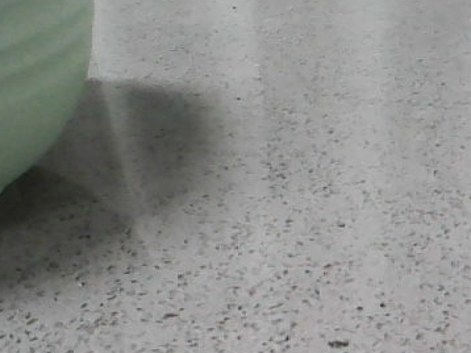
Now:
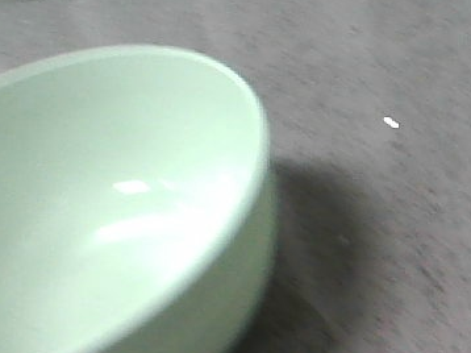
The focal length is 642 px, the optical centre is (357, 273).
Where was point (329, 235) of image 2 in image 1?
[166, 134]
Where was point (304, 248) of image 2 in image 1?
[133, 142]
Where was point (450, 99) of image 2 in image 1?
[321, 55]
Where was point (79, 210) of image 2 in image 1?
out of view
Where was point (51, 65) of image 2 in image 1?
out of view
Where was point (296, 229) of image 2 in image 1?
[128, 129]
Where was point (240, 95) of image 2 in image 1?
out of view
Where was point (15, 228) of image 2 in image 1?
out of view
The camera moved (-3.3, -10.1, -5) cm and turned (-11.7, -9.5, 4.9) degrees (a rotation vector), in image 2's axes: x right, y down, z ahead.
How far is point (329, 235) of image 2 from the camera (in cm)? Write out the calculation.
In image 1: (166, 134)
Lens distortion: small
Corrected for the turn = (166, 134) rotated by (11.7, 9.5, -4.9) degrees = (252, 10)
Parallax in y = 10 - 235 = -225 px
Pixels from centre = 10 - 273 = -263 px
Depth = (focal length * move down - pixels from centre * move ahead) / parallax = (642 * (-10.1) - (-263) * (-5)) / (-225) = (-6484.2 - 1315) / (-225) = -7799.2 / (-225) = 34.7 cm
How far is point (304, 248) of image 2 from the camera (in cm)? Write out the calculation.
In image 1: (133, 142)
Lens distortion: small
Corrected for the turn = (133, 142) rotated by (11.7, 9.5, -4.9) degrees = (221, 23)
Parallax in y = 23 - 248 = -225 px
Pixels from centre = 23 - 273 = -250 px
Depth = (focal length * move down - pixels from centre * move ahead) / parallax = (642 * (-10.1) - (-250) * (-5)) / (-225) = (-6484.2 - 1250) / (-225) = -7734.2 / (-225) = 34.4 cm
